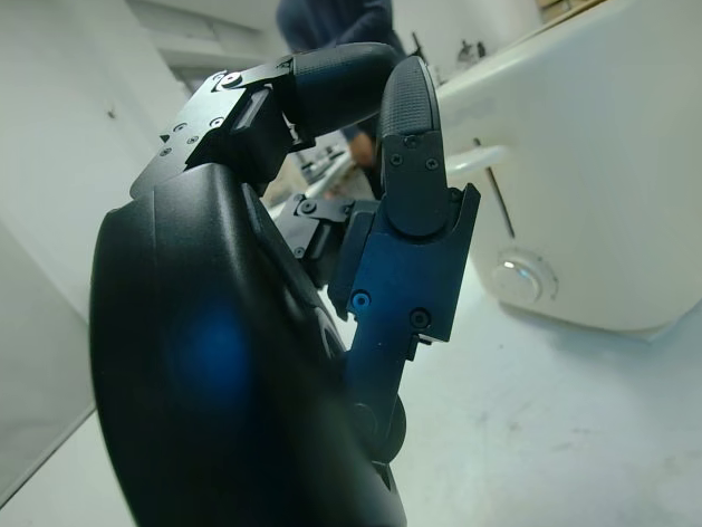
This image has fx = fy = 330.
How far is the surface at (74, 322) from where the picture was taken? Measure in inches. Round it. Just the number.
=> 63
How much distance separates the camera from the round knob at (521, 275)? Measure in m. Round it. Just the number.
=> 0.20
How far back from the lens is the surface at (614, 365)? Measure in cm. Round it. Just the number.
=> 19
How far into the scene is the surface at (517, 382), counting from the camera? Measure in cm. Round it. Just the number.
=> 21
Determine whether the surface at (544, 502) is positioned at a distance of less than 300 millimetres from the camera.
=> yep
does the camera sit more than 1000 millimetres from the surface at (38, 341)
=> yep
